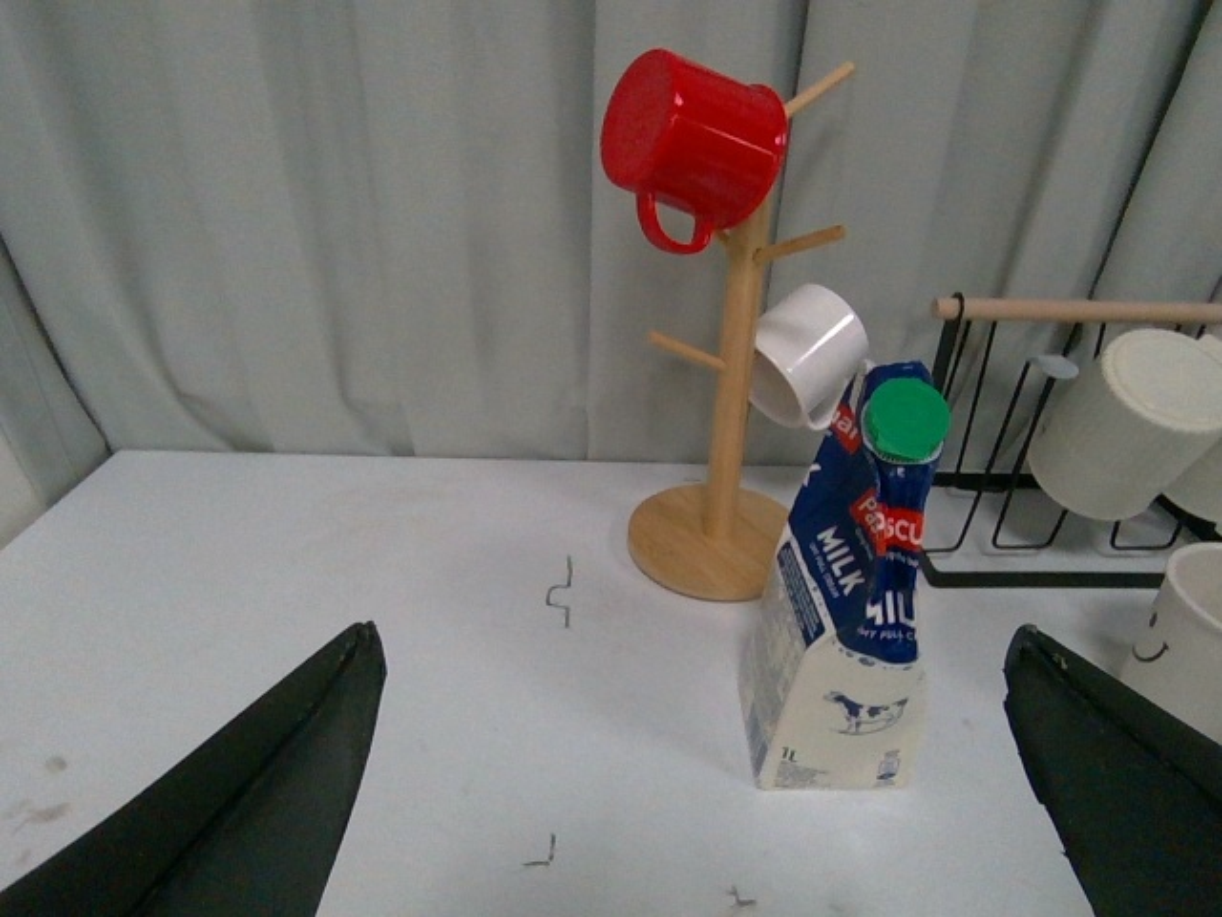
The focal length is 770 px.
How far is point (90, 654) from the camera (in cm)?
44.7
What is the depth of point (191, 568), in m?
0.52
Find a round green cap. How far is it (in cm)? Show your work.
Position in the image: (905, 409)
Endpoints: (863, 420), (949, 420)
Span in the image = 949 - 863 = 86 px
Physical span ≈ 3.0 cm
Distance from the camera = focal length × physical span / span in the image = 770 × 3.0 / 86 = 26.9 cm
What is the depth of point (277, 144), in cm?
47.5
